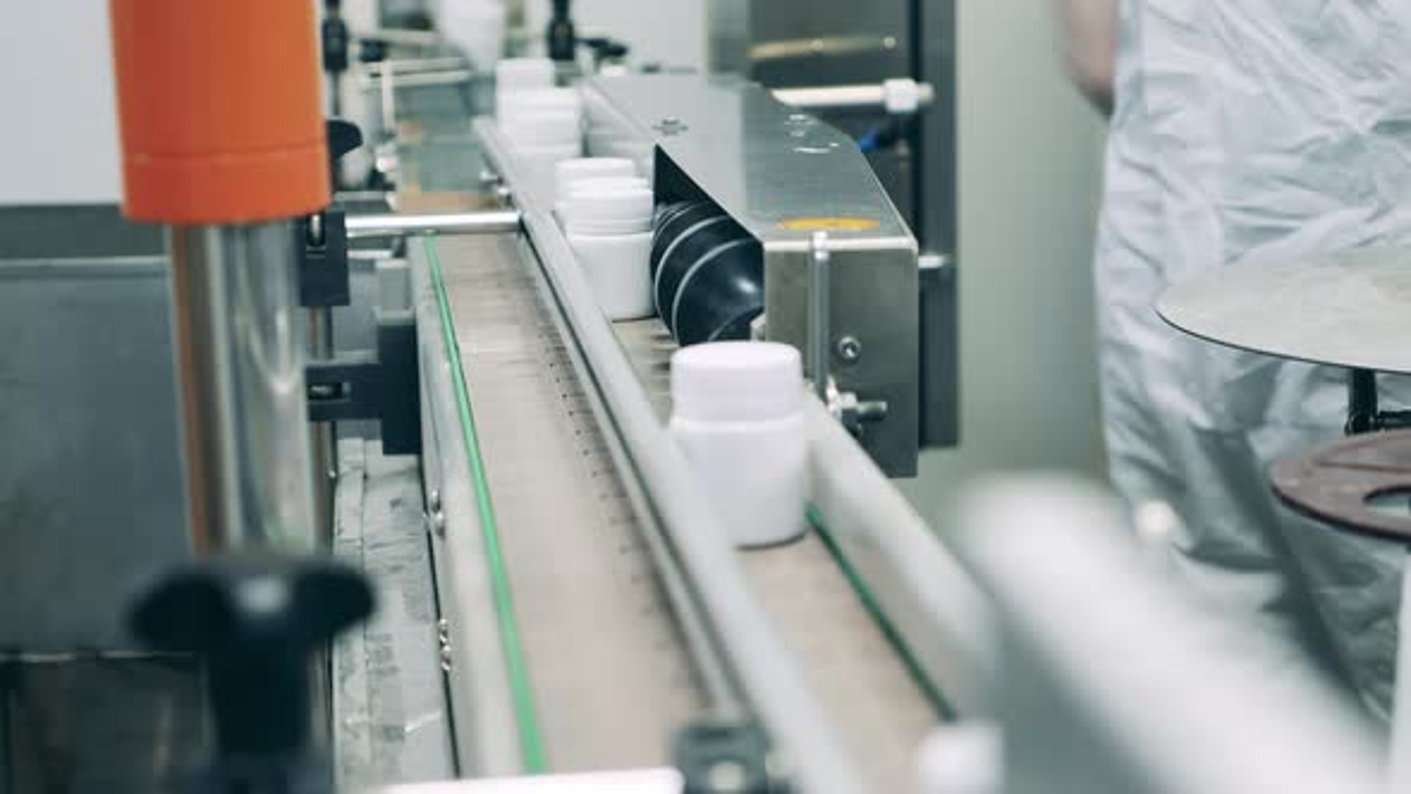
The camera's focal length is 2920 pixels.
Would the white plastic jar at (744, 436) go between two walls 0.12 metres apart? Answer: Yes
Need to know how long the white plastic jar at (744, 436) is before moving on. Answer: 0.1 metres
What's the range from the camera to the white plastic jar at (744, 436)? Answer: 1.3 metres
